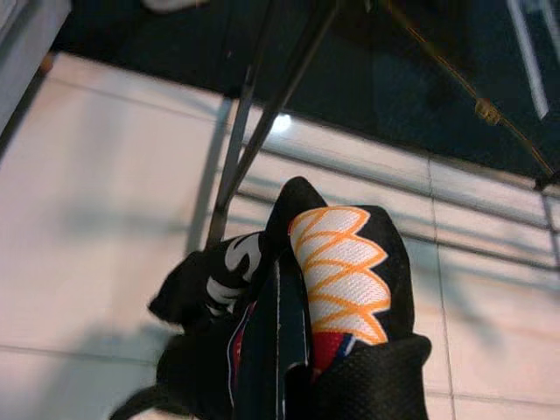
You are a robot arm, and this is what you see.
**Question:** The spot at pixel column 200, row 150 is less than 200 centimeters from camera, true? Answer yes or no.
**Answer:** Yes.

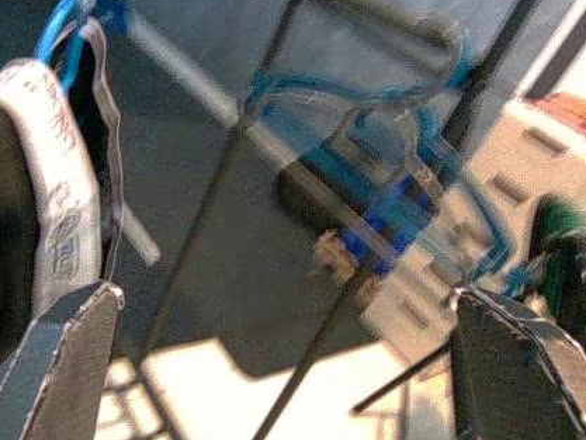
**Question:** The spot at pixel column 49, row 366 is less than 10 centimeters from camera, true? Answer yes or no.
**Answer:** Yes.

